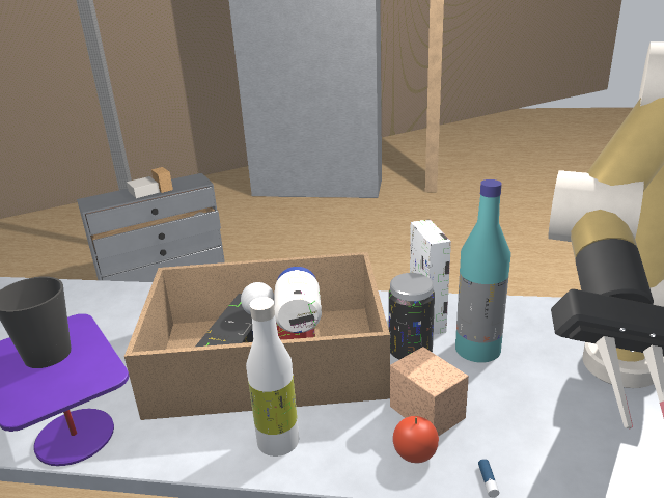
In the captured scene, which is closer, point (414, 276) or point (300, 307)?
point (300, 307)

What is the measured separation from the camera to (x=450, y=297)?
116.5cm

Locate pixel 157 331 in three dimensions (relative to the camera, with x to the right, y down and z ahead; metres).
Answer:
(-0.293, 0.138, 1.002)

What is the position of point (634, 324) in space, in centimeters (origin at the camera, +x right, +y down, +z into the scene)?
(30.8, 7.7, 60.8)

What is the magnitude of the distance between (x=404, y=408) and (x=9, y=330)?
1.787ft

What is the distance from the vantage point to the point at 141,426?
0.89 metres

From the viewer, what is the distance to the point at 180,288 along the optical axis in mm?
1090

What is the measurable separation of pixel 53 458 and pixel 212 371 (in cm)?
24.4

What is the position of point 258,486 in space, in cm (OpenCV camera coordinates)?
(-9.6, 31.0, 78.2)

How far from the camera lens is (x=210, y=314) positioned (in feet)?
3.67

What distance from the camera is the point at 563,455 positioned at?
802 millimetres

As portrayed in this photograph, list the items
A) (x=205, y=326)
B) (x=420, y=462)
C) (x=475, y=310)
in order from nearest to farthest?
(x=420, y=462)
(x=475, y=310)
(x=205, y=326)

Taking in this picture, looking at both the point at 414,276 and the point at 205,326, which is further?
the point at 205,326

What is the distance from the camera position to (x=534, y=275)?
2636mm

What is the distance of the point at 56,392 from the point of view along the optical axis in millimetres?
756

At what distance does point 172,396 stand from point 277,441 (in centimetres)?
18.3

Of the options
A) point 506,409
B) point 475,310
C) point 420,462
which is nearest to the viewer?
point 420,462

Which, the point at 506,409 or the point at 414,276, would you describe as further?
the point at 414,276

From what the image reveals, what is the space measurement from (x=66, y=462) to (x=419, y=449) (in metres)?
0.48

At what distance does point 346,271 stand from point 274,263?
0.433 feet

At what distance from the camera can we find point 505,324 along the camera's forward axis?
3.533 feet

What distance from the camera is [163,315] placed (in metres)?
1.05

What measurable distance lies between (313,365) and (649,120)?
1.773ft
